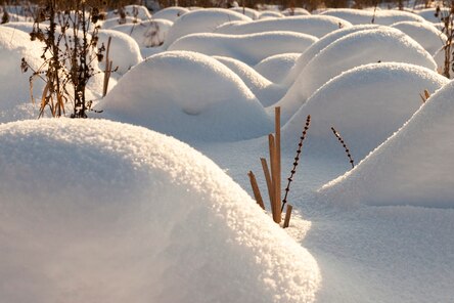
The camera sees the dead plant sprig seen at (296,161) at a depth of 2.04 m.
From the lens, the dry grass stalk seen at (277,168) is about 2.02 m away.
The camera sees point (105,245) at a depth of 1.41 m.
The camera is separated from point (337,95) by 2.51 m.
In camera coordinates, point (122,188) has a depth of 1.44 m.
The z-distance from the camera to point (94,159) is 1.46 m.
A straight line from the dry grass stalk seen at (277,168) to the dead plant sprig seen at (296,161) would be 0.05 m long.
